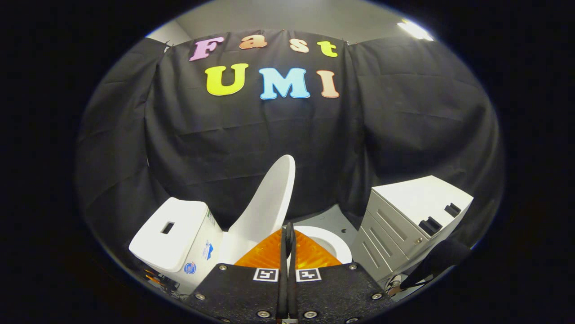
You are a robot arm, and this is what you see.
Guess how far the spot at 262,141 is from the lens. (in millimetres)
1009 millimetres
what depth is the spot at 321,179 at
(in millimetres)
1250 millimetres
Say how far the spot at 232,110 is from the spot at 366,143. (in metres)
1.109 metres
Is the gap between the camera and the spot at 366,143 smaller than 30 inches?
no
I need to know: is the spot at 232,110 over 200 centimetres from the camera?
no
